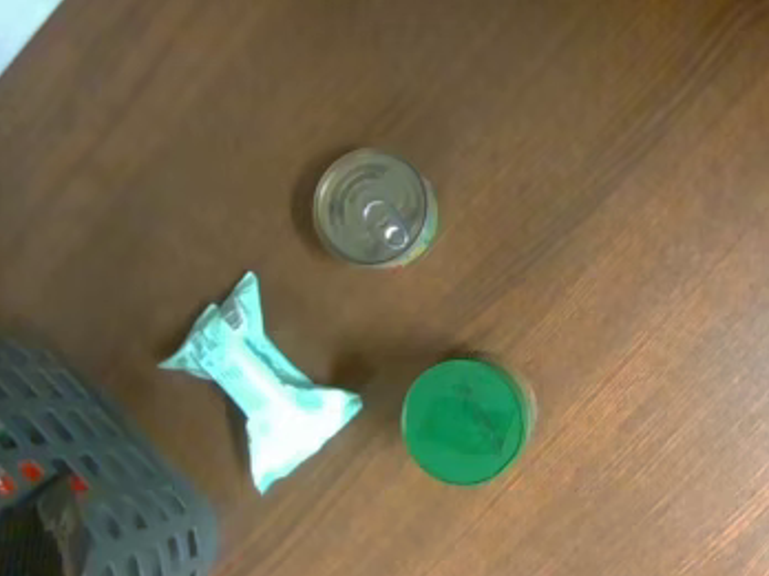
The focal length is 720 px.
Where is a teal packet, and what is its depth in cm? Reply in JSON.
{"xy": [295, 409], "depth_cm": 44.1}
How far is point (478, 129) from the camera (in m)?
0.479
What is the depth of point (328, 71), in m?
0.504
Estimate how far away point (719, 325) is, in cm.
43.7
